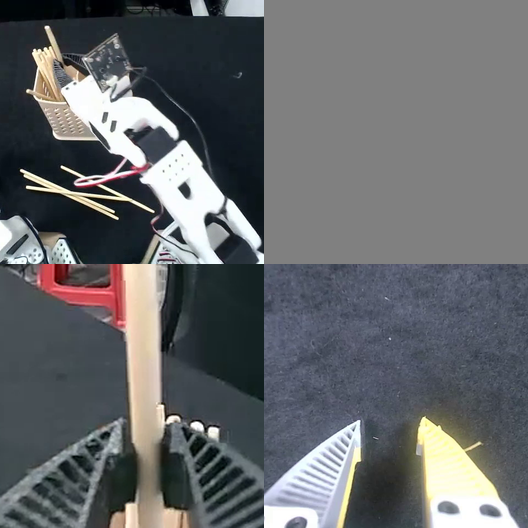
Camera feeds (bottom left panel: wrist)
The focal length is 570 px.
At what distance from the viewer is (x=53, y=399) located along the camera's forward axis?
0.492 meters

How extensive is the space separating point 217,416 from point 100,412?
0.316 feet

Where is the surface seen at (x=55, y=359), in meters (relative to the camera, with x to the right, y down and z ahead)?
(-0.070, -0.033, 0.531)

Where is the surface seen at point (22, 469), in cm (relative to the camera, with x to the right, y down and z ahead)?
(-8.0, 5.2, 43.8)

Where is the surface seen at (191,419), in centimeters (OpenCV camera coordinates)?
(4.8, 1.9, 47.3)

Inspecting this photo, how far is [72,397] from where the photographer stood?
19.41 inches

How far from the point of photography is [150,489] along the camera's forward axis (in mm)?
132

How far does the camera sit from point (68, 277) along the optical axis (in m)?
1.661

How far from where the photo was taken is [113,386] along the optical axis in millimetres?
504

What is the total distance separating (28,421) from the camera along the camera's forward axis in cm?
47.3

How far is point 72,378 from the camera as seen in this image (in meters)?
0.511

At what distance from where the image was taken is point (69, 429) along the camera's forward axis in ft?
1.528

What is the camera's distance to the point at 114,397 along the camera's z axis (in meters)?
0.492
